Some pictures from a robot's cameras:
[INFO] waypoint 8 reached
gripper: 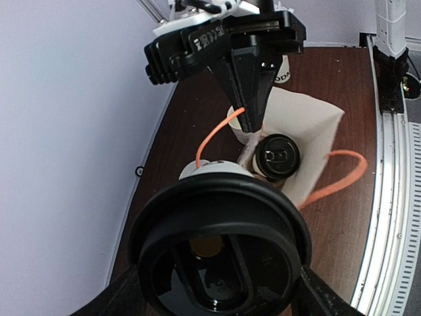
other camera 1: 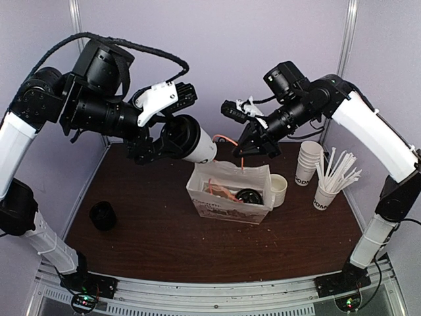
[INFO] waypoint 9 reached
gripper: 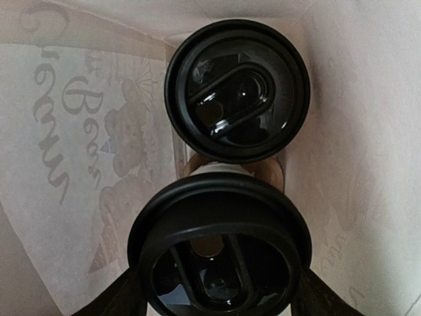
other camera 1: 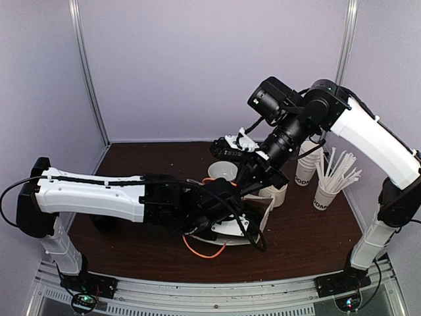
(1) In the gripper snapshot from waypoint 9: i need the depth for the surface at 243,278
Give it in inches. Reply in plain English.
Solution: Somewhere near 2.9 inches.
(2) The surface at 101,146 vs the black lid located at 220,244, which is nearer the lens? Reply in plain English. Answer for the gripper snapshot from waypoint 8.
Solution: It's the black lid located at 220,244.
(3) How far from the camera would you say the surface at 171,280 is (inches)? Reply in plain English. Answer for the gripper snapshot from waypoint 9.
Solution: Depth: 2.9 inches.
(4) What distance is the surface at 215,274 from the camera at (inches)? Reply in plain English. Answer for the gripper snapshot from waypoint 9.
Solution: The depth is 3.0 inches.
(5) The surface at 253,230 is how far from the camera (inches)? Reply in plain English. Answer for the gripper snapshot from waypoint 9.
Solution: It's 2.7 inches away.
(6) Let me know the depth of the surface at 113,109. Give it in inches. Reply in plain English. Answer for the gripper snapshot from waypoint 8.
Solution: I'd say 25.9 inches.
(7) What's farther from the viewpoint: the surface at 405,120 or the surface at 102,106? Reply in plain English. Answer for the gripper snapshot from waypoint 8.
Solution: Probably the surface at 102,106.
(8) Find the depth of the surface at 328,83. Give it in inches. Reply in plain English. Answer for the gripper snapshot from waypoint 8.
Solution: The depth is 21.5 inches.
